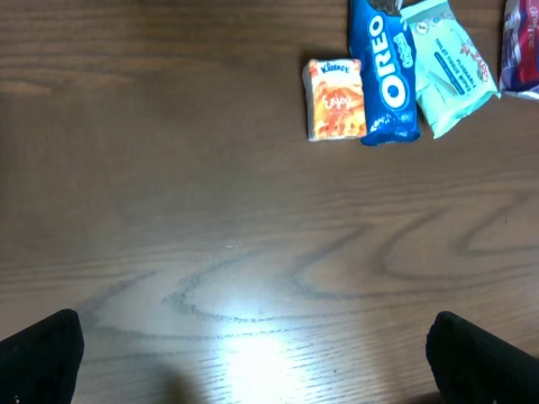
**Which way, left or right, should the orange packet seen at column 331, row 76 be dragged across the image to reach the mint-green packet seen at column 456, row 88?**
right

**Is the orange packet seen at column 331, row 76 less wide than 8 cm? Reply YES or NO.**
YES

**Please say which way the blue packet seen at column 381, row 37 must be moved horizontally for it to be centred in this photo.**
left

